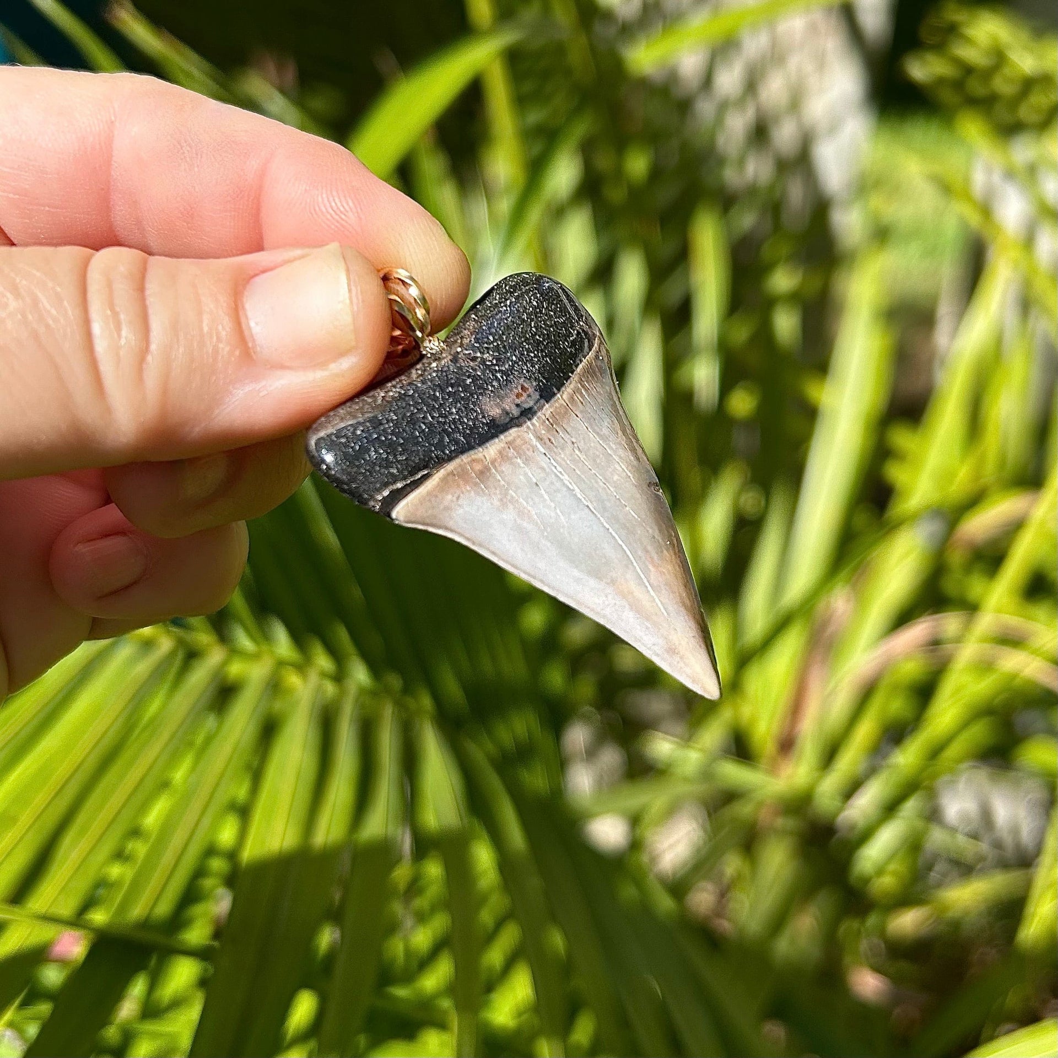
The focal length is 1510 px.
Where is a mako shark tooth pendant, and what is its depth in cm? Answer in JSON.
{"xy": [524, 463], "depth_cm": 13.3}
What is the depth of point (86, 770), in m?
0.17
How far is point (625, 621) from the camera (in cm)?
12.9
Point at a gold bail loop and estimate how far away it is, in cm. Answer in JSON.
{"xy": [405, 310], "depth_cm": 15.1}
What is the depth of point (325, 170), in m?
0.17
